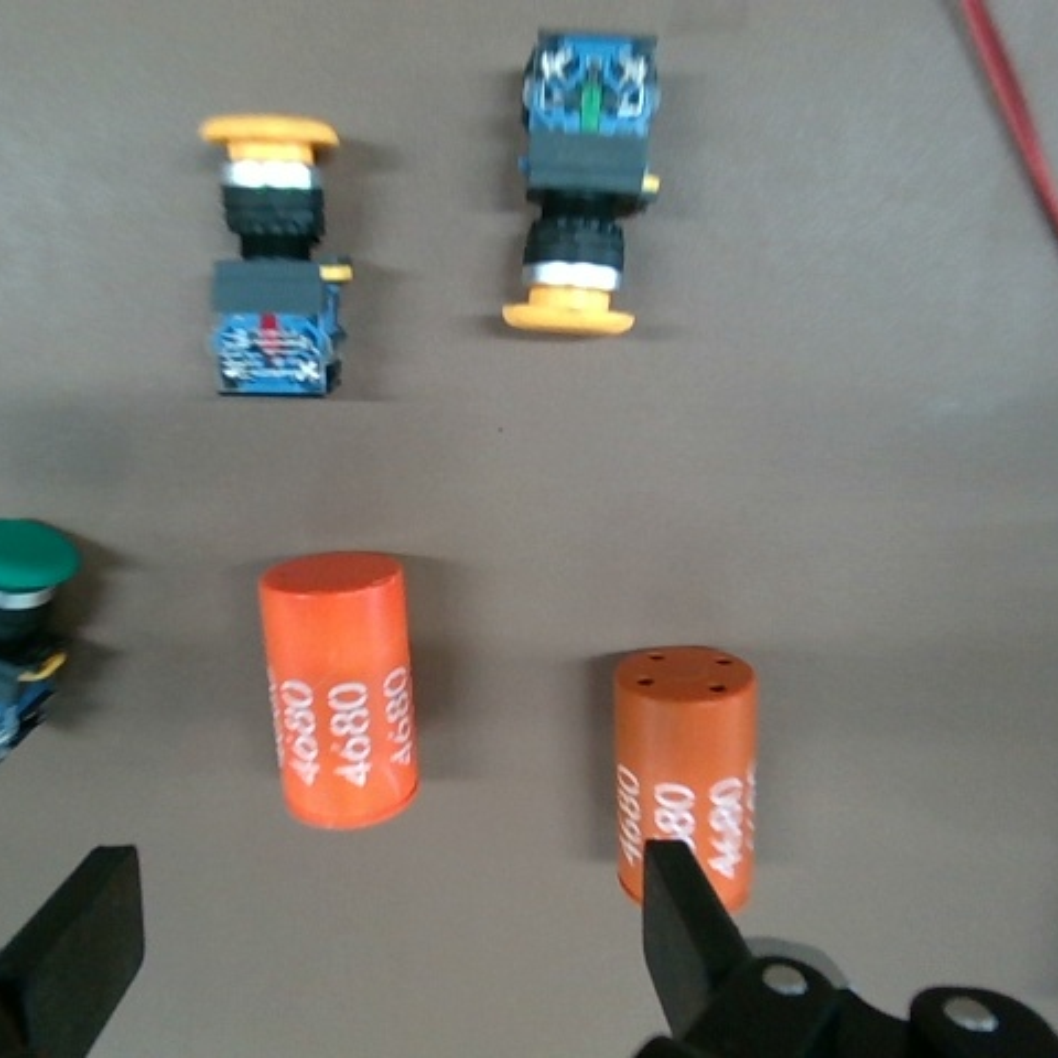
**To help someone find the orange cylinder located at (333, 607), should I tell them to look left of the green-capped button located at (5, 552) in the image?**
No

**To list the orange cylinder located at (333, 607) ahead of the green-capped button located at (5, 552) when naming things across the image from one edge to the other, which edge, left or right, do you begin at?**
Right

